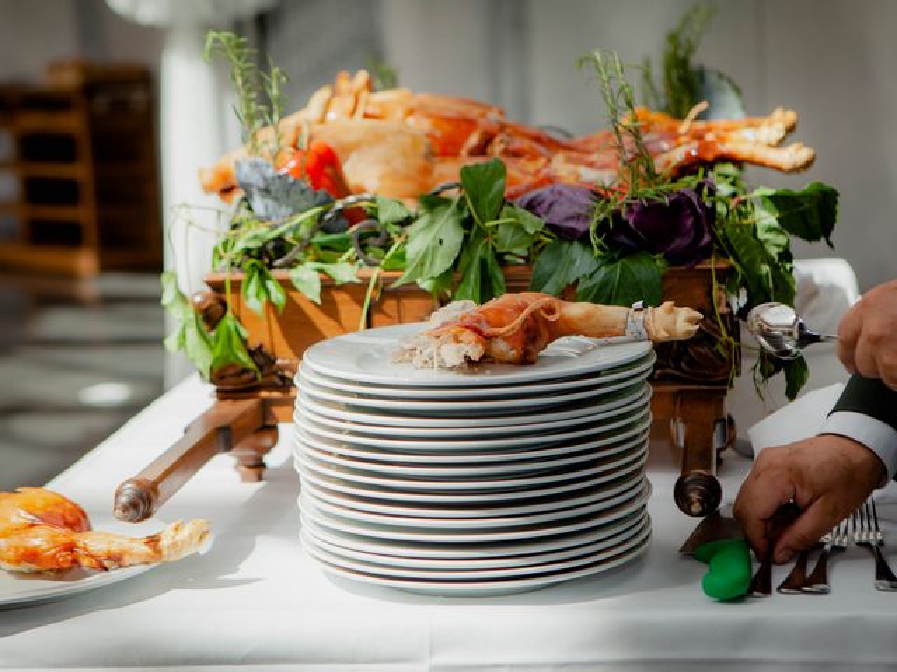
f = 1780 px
What is the maximum extent of the pork piece on plate seen at (533, 328)? No need to be exact. -> approx. 0.2 metres
What size is the top plate seen at (387, 339) along its longest edge? No need to be exact. -> approx. 0.3 metres
